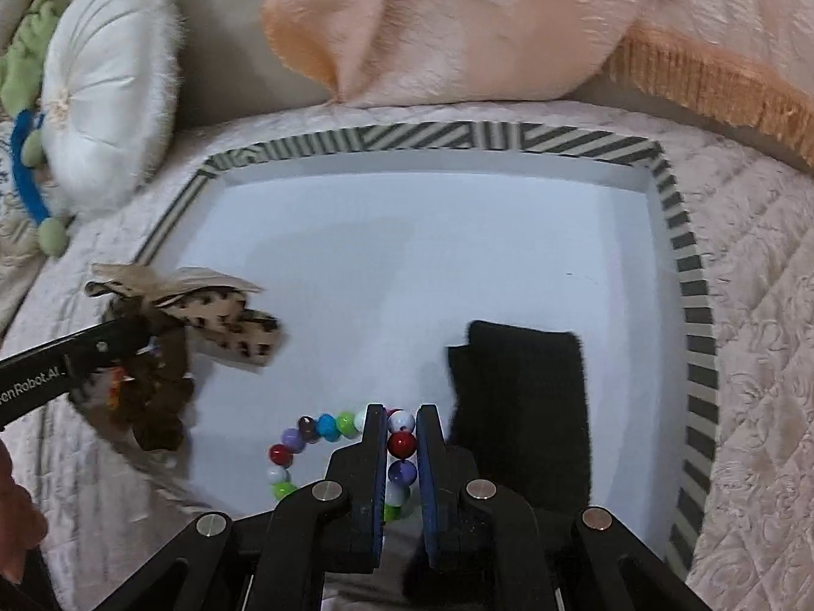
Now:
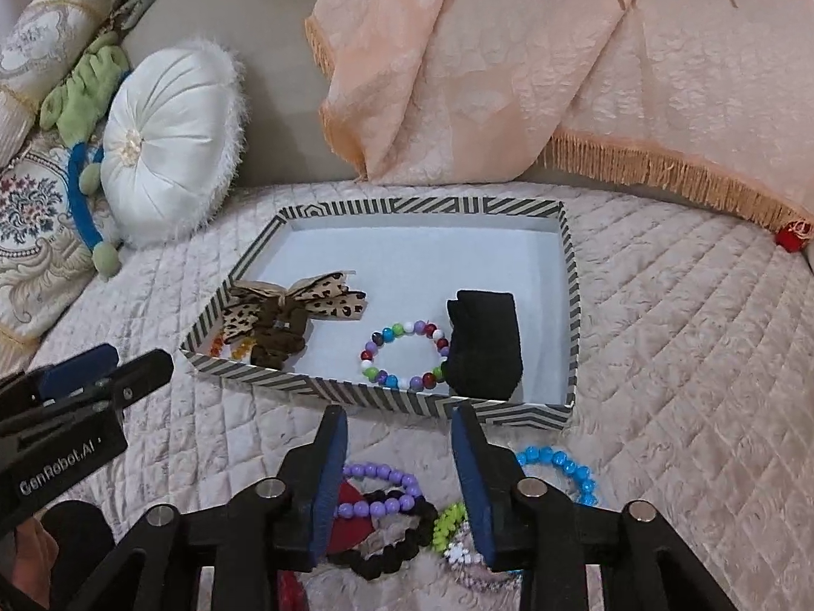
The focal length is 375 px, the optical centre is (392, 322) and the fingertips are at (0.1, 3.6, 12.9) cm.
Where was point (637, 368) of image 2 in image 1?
[762, 488]
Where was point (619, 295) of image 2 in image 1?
[748, 332]
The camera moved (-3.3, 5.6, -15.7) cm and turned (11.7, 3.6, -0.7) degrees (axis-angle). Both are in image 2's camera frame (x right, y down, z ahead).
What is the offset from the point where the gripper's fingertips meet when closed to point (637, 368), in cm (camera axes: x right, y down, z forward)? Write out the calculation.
In image 1: (762, 488)
Lens distortion: too large to triangulate
Depth: about 23.6 cm
Right of the camera: about 18.3 cm
Down from the camera: about 3.4 cm
Offset = (right, down, depth) - fingertips = (18.3, 3.4, 23.6) - (0.1, 3.6, 12.9) = (18.2, -0.2, 10.7) cm
Would closing now pinch that exact spot? no
